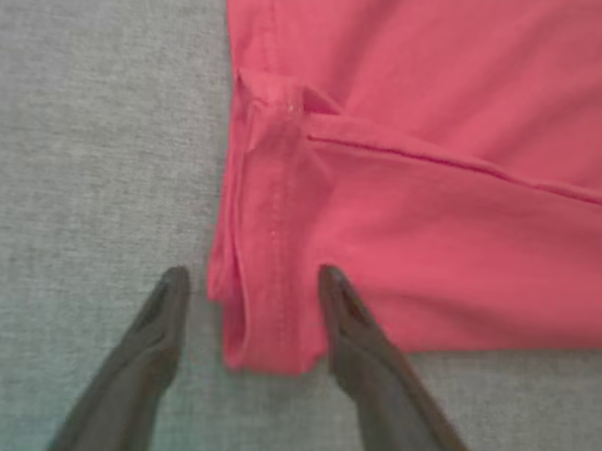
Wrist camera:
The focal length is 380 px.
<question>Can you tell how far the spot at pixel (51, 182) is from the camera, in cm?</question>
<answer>9.7 cm.</answer>
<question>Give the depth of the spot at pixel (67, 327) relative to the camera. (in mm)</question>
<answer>89 mm.</answer>
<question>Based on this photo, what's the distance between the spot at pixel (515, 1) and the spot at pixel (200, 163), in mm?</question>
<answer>164 mm.</answer>
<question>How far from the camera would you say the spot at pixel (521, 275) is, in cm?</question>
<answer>13.6 cm.</answer>
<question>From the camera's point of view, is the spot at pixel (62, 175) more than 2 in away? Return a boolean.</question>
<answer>True</answer>
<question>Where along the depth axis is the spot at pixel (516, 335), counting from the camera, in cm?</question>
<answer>13.1 cm.</answer>
